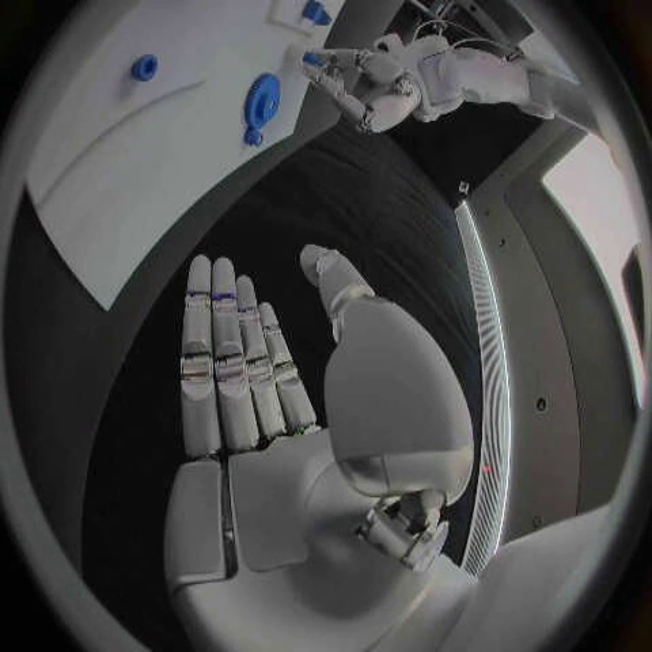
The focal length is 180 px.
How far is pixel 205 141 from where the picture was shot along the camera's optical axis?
125mm

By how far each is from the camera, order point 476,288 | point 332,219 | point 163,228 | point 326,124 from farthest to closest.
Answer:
point 476,288 → point 332,219 → point 326,124 → point 163,228

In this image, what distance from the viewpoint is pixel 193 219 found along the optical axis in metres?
0.188

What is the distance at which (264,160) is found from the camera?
27.8cm

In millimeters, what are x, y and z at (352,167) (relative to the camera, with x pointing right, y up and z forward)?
(250, 955, 1169)

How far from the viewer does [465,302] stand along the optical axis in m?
1.256

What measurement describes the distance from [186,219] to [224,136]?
92mm

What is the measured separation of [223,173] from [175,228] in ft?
0.269

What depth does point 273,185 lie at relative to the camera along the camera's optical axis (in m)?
0.821

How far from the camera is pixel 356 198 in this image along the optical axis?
3.445 feet

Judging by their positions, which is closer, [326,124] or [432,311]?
[326,124]

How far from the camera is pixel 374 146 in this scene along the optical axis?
1.517m

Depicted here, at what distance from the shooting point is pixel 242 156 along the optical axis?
199 millimetres

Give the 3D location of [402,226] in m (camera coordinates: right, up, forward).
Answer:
(0.606, 0.577, 1.167)

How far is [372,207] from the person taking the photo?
1.092m

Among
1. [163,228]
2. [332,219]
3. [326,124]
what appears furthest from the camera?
[332,219]

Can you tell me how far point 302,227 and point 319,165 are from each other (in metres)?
0.529

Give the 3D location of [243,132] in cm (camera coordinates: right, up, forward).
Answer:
(-9.5, 19.5, 16.8)

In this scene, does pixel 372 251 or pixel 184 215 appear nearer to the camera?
pixel 184 215

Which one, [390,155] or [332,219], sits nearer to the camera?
[332,219]

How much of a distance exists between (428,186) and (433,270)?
4.480 ft

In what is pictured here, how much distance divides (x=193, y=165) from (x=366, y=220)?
1043 mm

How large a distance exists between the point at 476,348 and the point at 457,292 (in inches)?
15.65
